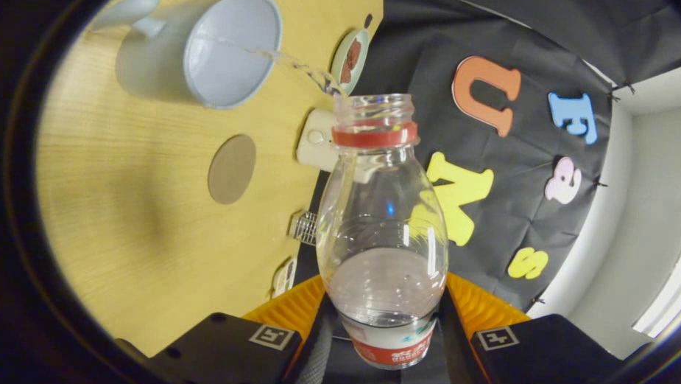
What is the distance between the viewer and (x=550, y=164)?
796mm

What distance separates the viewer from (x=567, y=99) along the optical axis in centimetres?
70.9

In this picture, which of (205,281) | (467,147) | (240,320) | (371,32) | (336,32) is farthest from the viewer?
(467,147)

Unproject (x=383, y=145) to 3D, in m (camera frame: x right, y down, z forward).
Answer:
(0.015, -0.019, 0.082)

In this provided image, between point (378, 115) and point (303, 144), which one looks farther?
point (303, 144)

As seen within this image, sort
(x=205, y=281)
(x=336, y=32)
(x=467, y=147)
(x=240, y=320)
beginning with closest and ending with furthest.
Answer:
(x=240, y=320), (x=205, y=281), (x=336, y=32), (x=467, y=147)

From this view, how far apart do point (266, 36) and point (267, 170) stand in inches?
11.33

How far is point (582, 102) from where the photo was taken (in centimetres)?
69.1

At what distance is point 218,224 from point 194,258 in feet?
0.23

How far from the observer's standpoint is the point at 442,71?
745 mm

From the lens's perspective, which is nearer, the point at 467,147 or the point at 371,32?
the point at 371,32

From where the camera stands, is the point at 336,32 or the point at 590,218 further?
the point at 590,218

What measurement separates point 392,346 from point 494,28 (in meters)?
1.24

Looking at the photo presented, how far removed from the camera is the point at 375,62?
2.489 feet

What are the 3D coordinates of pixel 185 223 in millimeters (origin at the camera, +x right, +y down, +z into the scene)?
(-189, 45, 244)

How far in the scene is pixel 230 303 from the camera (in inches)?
15.27

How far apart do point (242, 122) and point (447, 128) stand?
2.407ft

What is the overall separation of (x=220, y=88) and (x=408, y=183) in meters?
0.16

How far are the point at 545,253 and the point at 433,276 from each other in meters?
1.34

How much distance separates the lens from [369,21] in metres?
0.60

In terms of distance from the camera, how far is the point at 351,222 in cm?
9.2

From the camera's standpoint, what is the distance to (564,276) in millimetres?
934

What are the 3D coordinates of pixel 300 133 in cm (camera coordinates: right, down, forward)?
(-8.7, -14.0, 49.2)
